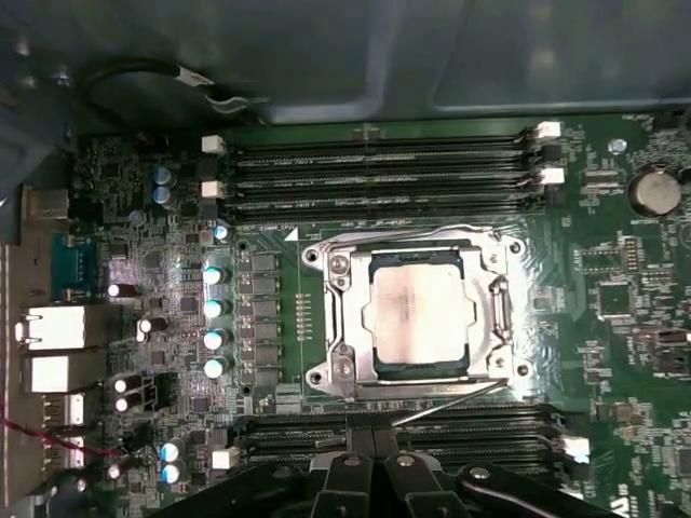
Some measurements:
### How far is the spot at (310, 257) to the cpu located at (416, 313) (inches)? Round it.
2 inches

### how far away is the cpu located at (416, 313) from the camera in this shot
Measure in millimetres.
189 millimetres

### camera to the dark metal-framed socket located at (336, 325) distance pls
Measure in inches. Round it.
8 inches

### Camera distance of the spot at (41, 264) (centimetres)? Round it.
18 centimetres

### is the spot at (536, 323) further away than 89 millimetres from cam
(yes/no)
yes

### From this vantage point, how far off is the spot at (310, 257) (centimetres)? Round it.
20 centimetres

